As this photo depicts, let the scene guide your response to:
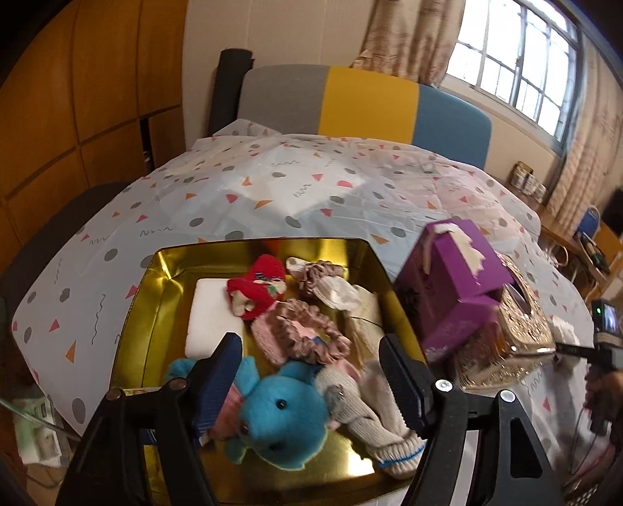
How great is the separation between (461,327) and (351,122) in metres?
0.923

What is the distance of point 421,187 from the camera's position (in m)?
0.633

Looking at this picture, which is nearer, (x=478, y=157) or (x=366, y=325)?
(x=366, y=325)

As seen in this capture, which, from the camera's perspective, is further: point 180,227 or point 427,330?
point 180,227

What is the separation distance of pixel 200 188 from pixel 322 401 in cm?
47.5

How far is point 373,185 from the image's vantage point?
60.2 cm

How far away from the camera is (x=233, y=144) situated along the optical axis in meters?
0.761

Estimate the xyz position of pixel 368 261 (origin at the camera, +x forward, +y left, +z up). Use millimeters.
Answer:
(306, -77, 13)

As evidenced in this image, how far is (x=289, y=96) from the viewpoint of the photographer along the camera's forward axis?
0.810 m

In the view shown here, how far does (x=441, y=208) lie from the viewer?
22.48 inches

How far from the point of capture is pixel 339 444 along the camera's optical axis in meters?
0.175

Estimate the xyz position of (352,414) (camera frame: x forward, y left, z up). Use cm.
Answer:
(15.7, -3.2, -10.8)

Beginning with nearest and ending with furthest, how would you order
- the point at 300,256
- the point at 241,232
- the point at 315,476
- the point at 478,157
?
the point at 315,476
the point at 300,256
the point at 241,232
the point at 478,157

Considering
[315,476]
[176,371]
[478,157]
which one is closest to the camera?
[315,476]

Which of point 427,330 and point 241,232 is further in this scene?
point 241,232

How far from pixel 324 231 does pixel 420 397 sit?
1.166 feet

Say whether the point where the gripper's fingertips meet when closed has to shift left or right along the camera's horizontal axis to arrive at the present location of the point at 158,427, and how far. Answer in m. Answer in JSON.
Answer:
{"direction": "left", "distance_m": 0.045}

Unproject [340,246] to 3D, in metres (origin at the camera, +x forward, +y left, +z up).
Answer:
(0.315, -0.041, 0.034)

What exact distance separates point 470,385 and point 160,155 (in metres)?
1.514

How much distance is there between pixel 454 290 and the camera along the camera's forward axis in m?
0.168

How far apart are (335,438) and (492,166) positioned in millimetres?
1561

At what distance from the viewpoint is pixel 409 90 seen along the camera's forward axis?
714 mm

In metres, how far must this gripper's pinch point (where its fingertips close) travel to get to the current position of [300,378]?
0.069

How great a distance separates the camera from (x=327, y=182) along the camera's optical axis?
20.82 inches

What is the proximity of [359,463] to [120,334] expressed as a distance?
308mm

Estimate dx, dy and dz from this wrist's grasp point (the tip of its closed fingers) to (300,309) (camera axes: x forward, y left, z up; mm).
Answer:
(81, 8, 2)

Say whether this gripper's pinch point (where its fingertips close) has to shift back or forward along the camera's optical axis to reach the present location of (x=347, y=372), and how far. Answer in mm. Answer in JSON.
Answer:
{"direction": "forward", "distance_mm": 52}
